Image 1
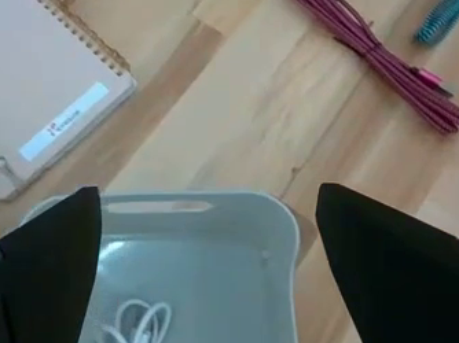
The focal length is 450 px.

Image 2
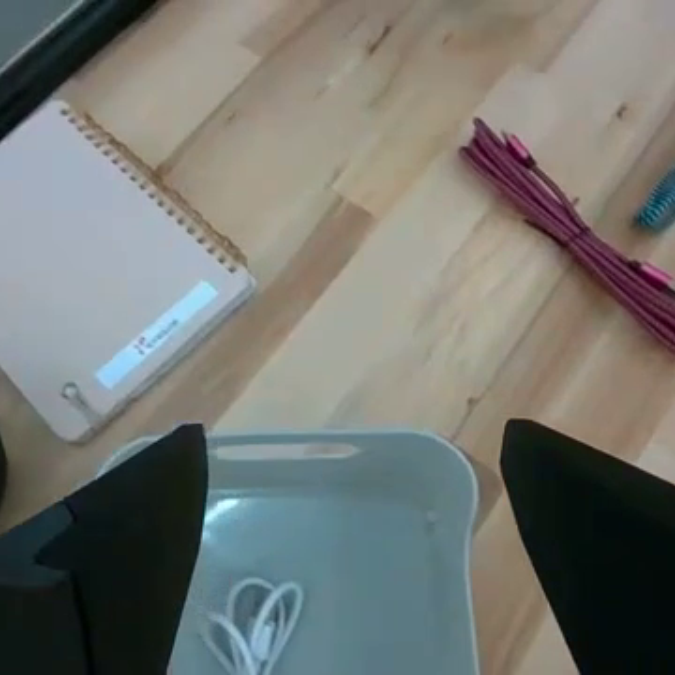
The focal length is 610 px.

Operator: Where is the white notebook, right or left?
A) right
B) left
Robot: B)
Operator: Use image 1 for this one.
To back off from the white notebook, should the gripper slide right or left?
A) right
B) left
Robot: A)
